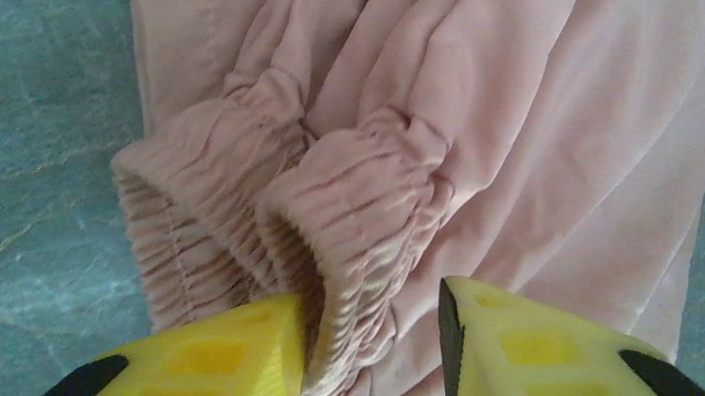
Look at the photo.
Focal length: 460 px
**Question:** Before approaching the shorts at 499,86, how far must I move horizontally and vertically to be lined up, in centimetres? A rough figure will do. Count right and up as positive.
**Answer:** [+3, +3]

